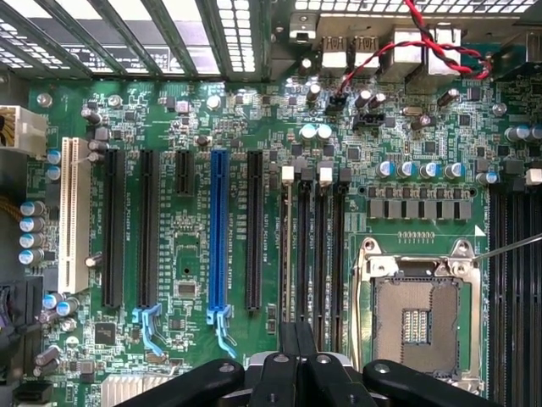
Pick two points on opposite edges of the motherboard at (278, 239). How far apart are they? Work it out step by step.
Physical span ~ 27.0 cm
Endpoints: (26, 244), (489, 235)
Span in the image = sqrt((489 - 26)**2 + (244 - 235)**2) = 463 px
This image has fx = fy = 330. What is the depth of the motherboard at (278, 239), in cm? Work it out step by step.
Depth = focal length * physical span / span in the image = 330 * 27.0 / 463 = 19.2 cm
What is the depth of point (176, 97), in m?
0.199
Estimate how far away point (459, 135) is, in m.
0.200
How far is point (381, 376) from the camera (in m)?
0.090
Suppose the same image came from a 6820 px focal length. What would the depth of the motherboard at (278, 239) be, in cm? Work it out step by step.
Depth = focal length * physical span / span in the image = 6820 * 27.0 / 463 = 397.7 cm
